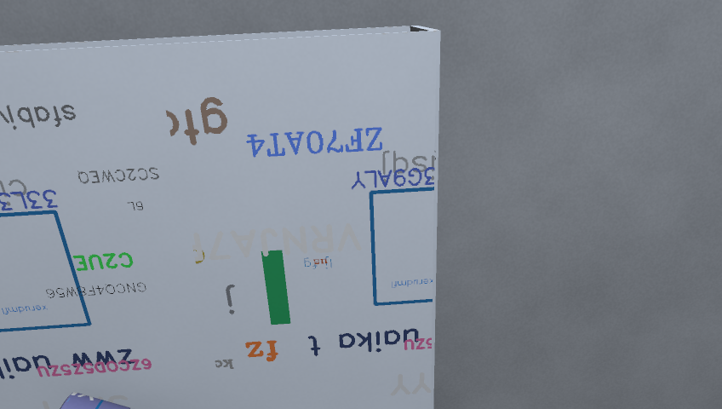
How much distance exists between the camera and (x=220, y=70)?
0.310 ft

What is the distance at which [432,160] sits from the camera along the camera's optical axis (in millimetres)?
104

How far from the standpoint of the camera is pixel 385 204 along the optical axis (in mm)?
107

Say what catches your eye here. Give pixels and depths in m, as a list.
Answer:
- book (220, 221): 0.106 m

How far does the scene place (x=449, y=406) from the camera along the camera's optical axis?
0.551 feet

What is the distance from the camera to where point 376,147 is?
0.335 ft

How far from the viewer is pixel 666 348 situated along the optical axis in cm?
16.4

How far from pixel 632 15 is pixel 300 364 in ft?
0.40

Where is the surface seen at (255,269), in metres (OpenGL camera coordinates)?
(-0.024, -0.015, -0.112)

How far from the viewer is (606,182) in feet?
0.46

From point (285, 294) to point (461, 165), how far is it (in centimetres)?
5.9

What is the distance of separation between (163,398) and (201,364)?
1.5 cm

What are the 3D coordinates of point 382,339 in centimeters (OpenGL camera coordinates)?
(0.5, -3.4, -12.1)

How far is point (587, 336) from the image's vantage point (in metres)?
0.16

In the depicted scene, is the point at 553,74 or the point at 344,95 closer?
the point at 344,95

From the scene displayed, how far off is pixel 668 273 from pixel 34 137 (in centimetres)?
17.5

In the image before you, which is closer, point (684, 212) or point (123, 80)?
point (123, 80)

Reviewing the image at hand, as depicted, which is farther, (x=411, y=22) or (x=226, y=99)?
(x=411, y=22)
